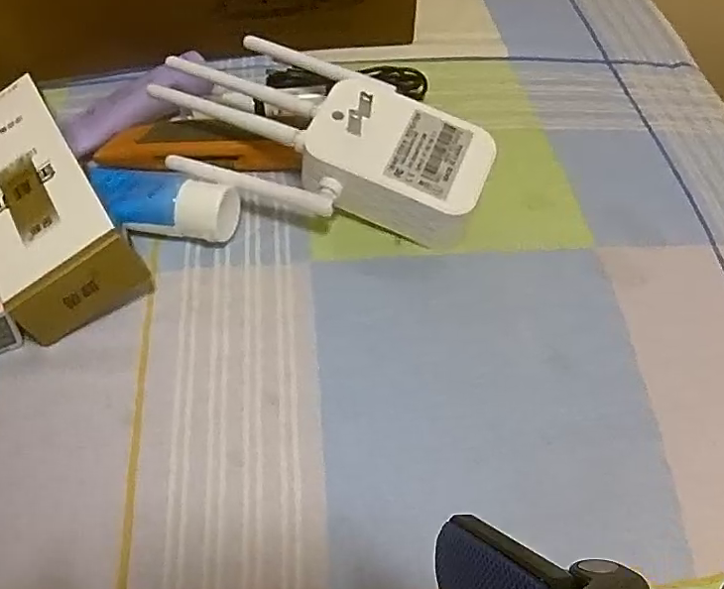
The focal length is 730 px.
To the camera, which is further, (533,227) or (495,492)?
(533,227)

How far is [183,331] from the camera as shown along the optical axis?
31.3 centimetres

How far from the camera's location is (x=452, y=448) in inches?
11.25

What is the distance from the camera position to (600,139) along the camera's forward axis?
431 millimetres

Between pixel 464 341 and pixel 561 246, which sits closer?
pixel 464 341

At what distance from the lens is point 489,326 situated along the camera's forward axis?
326 millimetres

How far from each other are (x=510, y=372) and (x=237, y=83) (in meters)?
0.198

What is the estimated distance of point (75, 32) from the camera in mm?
421

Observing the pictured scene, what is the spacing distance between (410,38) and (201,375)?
0.290 metres

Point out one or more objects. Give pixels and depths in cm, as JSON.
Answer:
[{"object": "blue tube", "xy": [163, 203], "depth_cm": 33.6}, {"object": "white router", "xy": [406, 154], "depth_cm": 34.0}]

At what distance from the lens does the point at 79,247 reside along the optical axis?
0.285 meters

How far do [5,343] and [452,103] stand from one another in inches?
11.56

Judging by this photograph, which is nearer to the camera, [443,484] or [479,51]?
[443,484]

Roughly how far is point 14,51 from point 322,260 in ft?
0.836

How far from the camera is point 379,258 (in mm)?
348

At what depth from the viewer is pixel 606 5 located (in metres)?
0.545

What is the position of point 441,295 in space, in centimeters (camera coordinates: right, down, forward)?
(3.6, 0.0, 33.5)

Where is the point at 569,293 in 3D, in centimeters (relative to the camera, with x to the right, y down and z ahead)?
(9.9, -0.2, 34.3)
